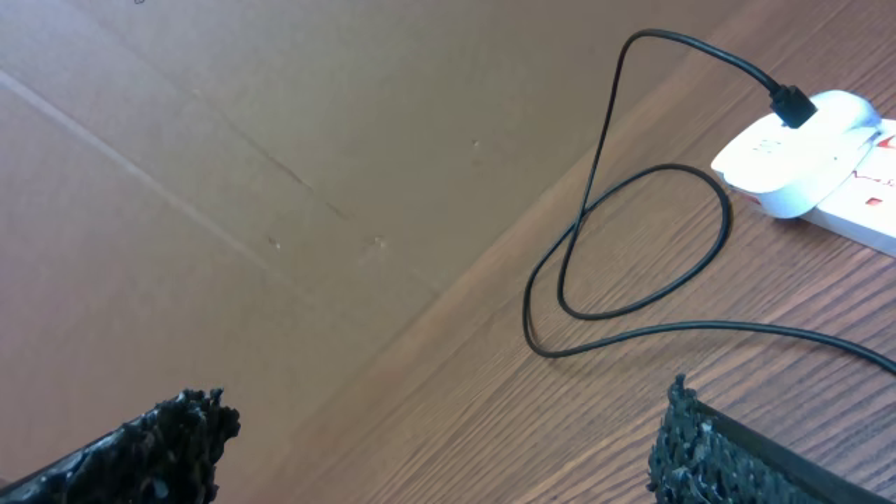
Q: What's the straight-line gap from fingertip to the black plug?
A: 26.1 centimeters
